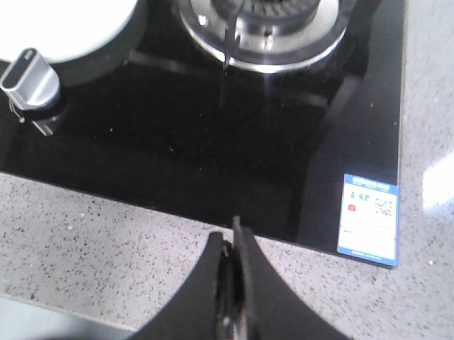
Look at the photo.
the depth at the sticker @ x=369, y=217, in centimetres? 28.3 centimetres
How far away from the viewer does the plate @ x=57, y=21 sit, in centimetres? 33.6 centimetres
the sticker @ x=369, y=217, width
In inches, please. 1.8 inches
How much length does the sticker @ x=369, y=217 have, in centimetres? 6.7 centimetres
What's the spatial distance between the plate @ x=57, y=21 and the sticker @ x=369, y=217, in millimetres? 333 millimetres
